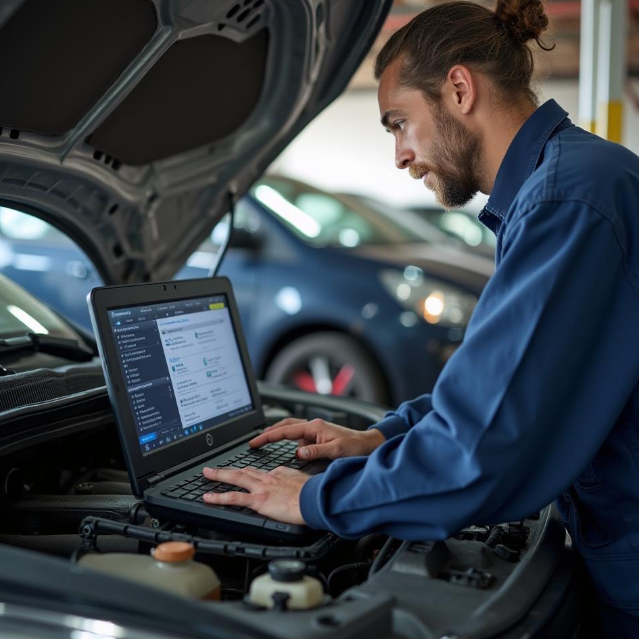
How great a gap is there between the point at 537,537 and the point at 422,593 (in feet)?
1.20

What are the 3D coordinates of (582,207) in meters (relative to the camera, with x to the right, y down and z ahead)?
(0.40, -0.17, 1.26)

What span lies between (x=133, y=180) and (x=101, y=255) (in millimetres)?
264

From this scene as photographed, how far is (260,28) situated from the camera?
1978 millimetres

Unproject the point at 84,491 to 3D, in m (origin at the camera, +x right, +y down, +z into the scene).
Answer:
(-0.49, 0.36, 1.72)

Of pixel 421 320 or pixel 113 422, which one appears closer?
pixel 113 422

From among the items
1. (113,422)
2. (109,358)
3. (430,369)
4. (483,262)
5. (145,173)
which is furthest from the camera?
(483,262)

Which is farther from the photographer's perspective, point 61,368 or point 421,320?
point 421,320

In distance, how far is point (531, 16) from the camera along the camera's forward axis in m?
1.71

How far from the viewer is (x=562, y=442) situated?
49.0 inches

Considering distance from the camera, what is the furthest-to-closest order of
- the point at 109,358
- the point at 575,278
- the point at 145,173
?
the point at 145,173, the point at 109,358, the point at 575,278

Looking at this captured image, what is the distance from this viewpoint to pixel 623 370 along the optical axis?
4.16ft

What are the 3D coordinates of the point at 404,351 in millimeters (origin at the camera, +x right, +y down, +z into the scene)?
(430, 163, 4165)

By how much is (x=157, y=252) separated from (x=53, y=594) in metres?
1.61

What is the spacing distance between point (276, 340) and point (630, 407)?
3228mm

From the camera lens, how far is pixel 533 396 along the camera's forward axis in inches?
47.2

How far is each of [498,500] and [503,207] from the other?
599 mm

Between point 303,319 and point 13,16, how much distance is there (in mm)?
3110

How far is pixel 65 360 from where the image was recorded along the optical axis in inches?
79.6

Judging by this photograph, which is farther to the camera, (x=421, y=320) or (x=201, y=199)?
(x=421, y=320)

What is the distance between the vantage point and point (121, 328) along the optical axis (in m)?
1.63

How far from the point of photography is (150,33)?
1.73 metres

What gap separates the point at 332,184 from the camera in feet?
54.0
